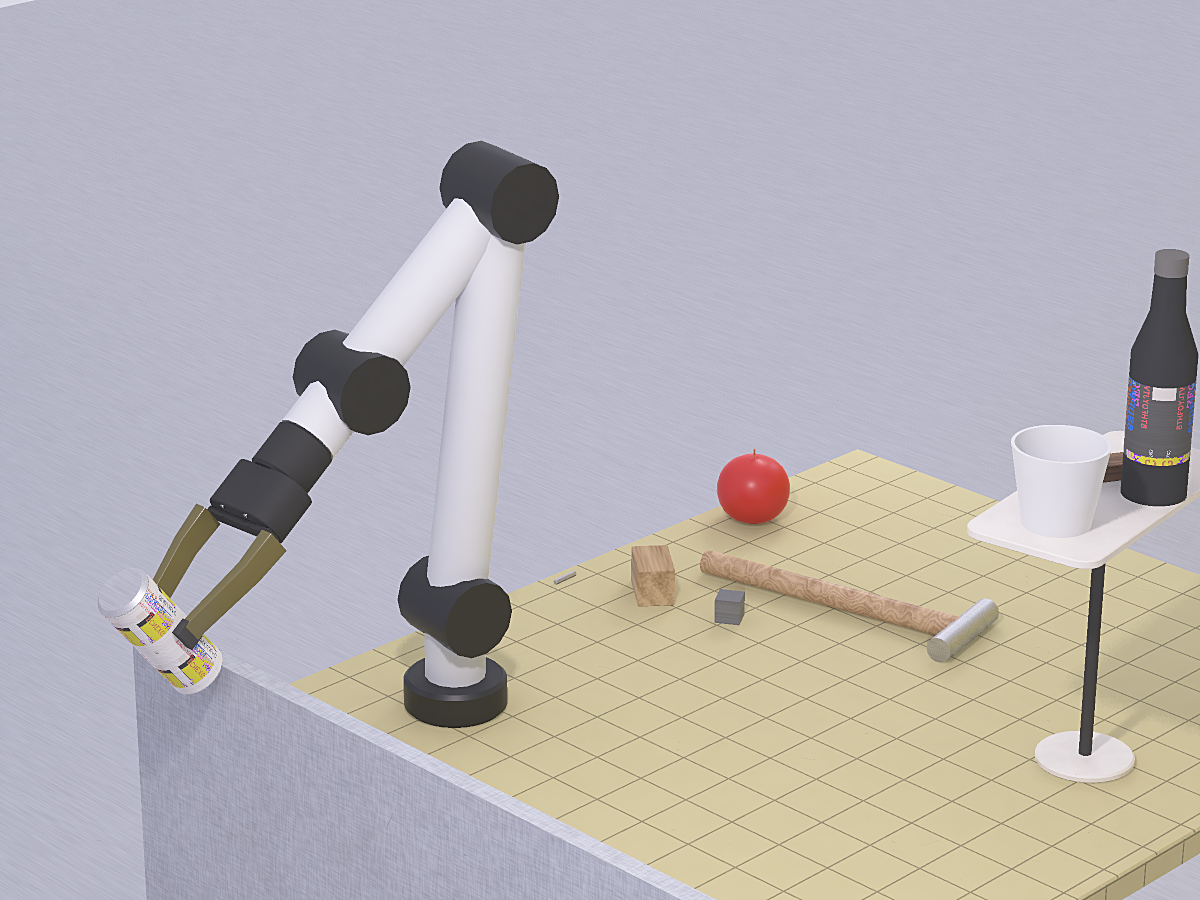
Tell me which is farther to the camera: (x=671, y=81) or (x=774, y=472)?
(x=671, y=81)

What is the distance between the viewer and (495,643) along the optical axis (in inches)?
124.15

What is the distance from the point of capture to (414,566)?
316.7 centimetres

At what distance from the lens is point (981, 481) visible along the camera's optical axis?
5423mm

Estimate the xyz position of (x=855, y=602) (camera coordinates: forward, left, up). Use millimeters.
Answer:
(3384, -263, -157)

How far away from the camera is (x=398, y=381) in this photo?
9.958 ft

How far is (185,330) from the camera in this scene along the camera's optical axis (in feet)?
19.827

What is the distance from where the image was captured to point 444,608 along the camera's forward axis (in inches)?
122.55

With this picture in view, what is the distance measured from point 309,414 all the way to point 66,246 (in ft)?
11.683

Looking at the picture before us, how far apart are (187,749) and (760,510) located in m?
0.777

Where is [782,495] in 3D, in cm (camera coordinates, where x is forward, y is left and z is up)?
(358.0, -19.9, -5.0)

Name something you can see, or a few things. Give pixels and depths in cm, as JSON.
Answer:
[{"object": "block", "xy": [729, 607], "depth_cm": 336.8}, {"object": "bottle", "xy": [1161, 392], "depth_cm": 293.2}]

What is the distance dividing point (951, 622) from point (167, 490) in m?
2.299

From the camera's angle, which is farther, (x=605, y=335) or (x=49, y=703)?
(x=605, y=335)

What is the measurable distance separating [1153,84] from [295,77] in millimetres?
1971

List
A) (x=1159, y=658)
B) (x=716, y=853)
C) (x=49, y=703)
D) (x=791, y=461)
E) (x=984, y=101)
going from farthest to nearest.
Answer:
(x=984, y=101), (x=791, y=461), (x=49, y=703), (x=1159, y=658), (x=716, y=853)

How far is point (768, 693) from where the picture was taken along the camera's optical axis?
3.233 meters

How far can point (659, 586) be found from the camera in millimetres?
3406
